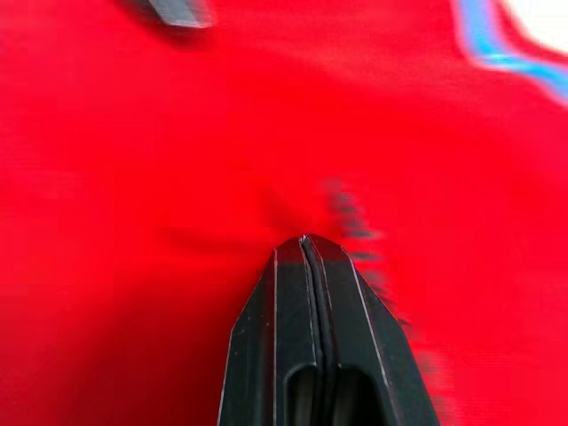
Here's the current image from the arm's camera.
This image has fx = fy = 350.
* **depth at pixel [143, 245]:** 9 centimetres
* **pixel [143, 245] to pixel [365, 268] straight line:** 6 centimetres
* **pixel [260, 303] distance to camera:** 7 centimetres
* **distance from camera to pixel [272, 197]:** 10 centimetres
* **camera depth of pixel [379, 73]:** 13 centimetres
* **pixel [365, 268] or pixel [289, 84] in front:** Pixel [365, 268]
